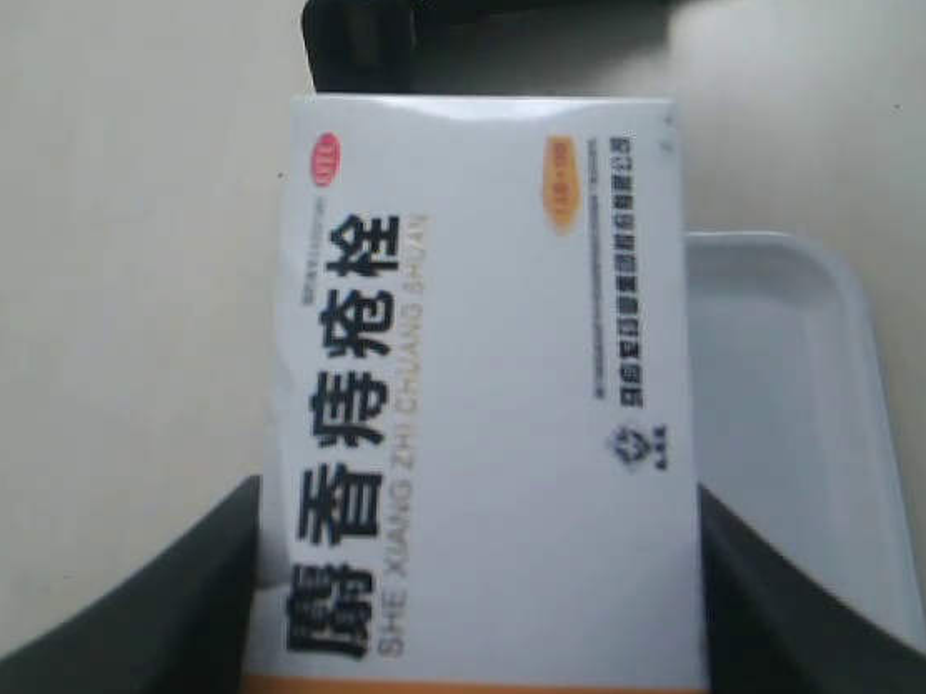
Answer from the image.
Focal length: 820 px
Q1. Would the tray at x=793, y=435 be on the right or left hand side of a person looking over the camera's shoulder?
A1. Right

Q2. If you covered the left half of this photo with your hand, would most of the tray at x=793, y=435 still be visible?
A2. Yes

